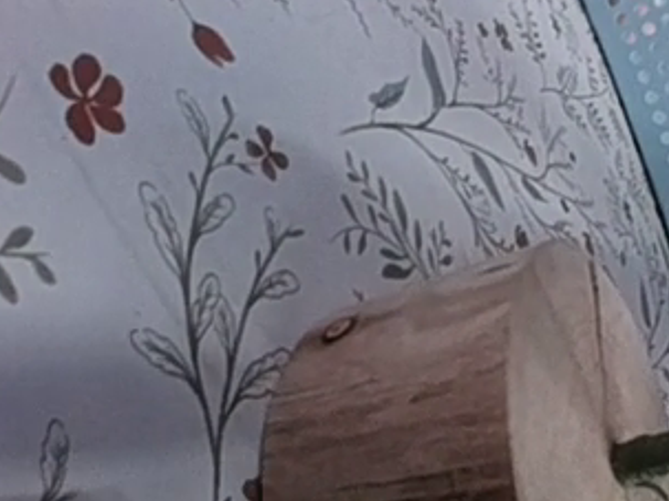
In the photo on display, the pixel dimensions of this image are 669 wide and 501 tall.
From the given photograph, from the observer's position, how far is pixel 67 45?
0.407 ft

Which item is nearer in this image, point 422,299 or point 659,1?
point 422,299

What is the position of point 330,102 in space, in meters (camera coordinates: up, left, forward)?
(0.037, 0.001, 0.187)

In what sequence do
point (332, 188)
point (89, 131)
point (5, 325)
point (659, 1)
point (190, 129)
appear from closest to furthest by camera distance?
point (5, 325) < point (89, 131) < point (190, 129) < point (332, 188) < point (659, 1)

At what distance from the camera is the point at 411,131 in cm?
21.8

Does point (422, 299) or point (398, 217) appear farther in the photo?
point (398, 217)

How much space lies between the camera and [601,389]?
0.134m

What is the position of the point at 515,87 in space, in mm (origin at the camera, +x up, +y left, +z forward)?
(69, -76, 307)

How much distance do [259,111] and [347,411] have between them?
0.235 feet

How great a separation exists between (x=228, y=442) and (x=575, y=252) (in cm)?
7.6

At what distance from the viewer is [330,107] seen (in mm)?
186

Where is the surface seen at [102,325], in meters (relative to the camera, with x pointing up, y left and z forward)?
(-0.012, 0.036, 0.114)

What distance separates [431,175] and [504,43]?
0.129 meters

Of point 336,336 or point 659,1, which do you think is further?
point 659,1

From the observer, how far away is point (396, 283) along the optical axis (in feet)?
0.608

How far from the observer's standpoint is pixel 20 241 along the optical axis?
107 millimetres

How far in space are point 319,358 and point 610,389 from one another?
5.7 centimetres

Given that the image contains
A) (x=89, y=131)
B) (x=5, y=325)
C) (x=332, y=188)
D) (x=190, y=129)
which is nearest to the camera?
(x=5, y=325)

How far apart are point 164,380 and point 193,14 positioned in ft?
0.259

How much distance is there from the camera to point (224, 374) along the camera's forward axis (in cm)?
13.1

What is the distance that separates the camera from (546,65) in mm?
358

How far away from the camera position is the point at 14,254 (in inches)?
4.13

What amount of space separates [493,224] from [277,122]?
0.335 feet
